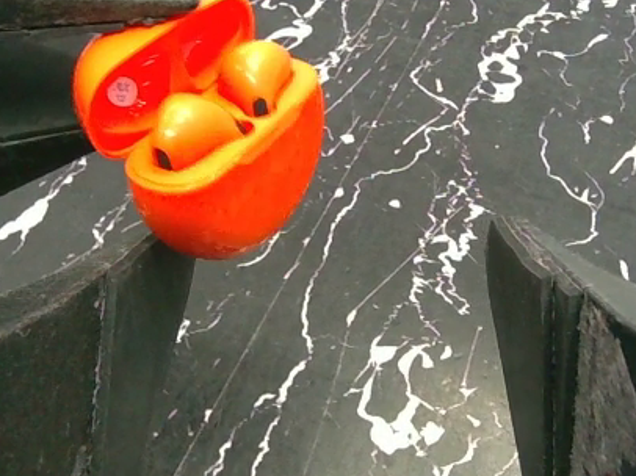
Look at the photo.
Question: Is the tiny orange-red plastic earbud near <254, 74> located on the left relative to the gripper in this image? Return a boolean.
Answer: True

Question: how far in front of the tool tip is the tiny orange-red plastic earbud near <254, 74>, along the approach
Answer: 1.0 centimetres.

